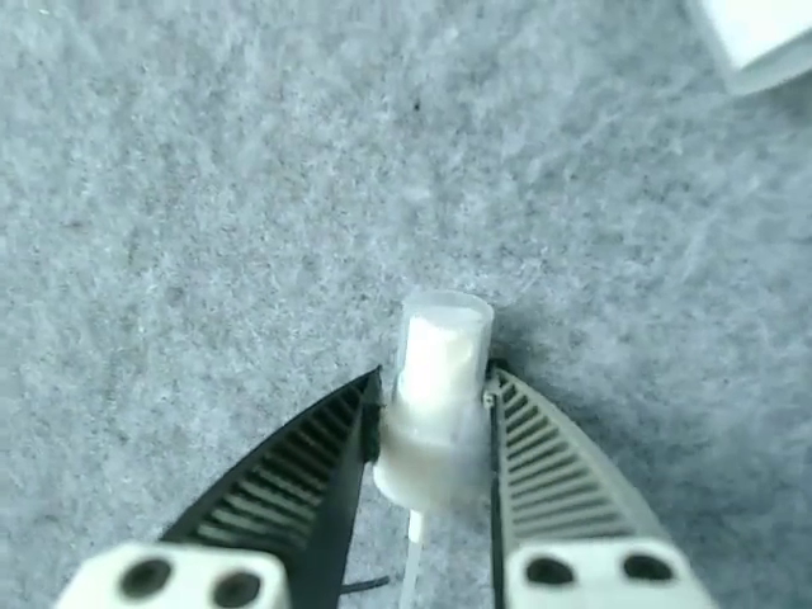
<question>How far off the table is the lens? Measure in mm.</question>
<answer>The camera is at 105mm.</answer>
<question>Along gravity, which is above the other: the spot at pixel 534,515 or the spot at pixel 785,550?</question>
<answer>It's the spot at pixel 534,515.</answer>
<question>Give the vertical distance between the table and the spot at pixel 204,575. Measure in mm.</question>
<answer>It's 64mm up.</answer>
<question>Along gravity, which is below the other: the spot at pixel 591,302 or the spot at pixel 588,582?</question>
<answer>The spot at pixel 591,302 is lower.</answer>
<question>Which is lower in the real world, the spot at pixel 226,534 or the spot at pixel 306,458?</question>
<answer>It's the spot at pixel 306,458.</answer>
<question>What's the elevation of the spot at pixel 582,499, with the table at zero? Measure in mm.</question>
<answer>It's 31mm up.</answer>
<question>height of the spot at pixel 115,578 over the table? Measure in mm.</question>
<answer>Its height is 69mm.</answer>
